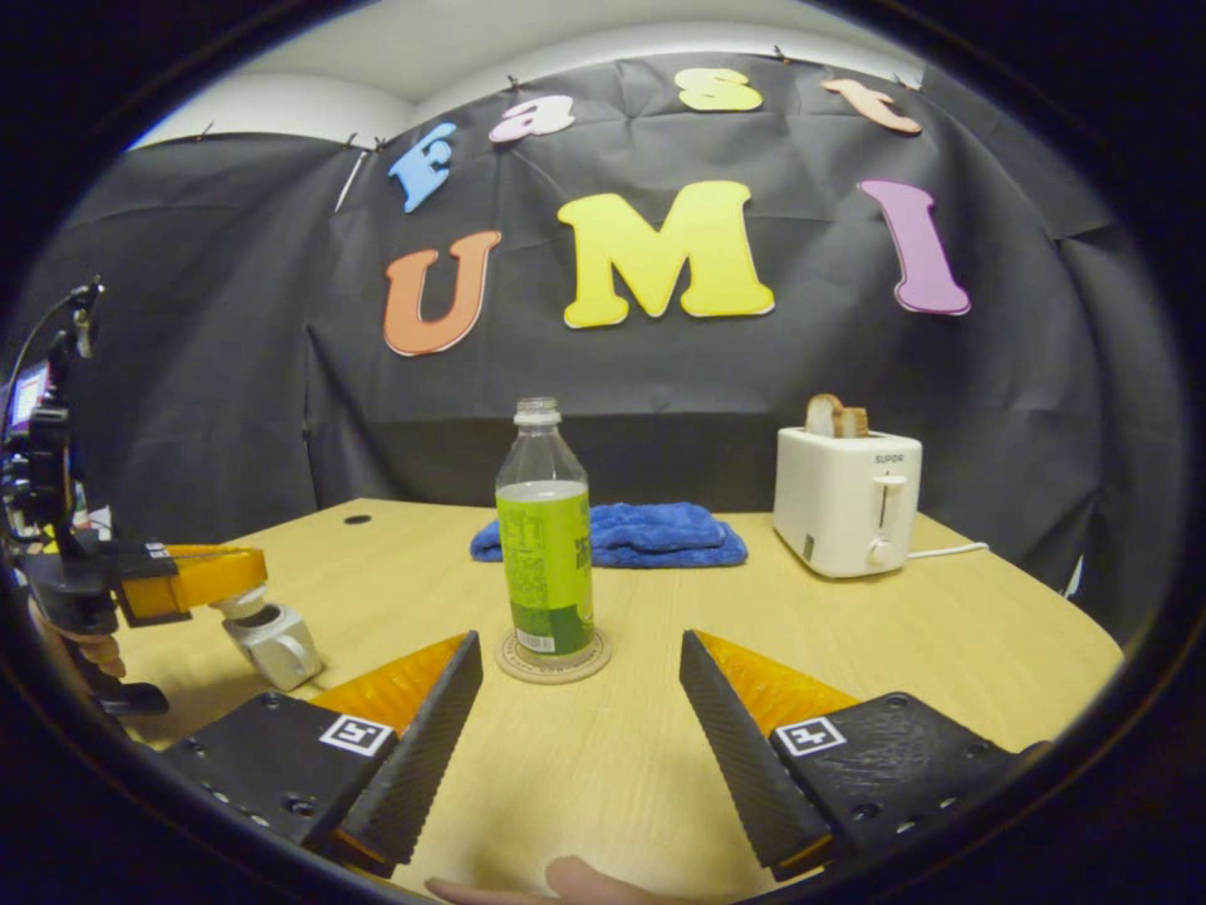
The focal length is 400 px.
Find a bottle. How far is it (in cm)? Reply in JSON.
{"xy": [540, 485], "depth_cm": 24.1}
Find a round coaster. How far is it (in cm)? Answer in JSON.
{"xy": [535, 674], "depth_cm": 24.8}
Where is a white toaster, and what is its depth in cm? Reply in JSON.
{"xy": [848, 475], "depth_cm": 31.8}
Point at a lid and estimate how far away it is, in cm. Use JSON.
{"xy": [535, 410], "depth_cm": 25.5}
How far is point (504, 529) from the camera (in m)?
0.250
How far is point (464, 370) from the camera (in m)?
0.751
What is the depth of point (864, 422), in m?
0.364
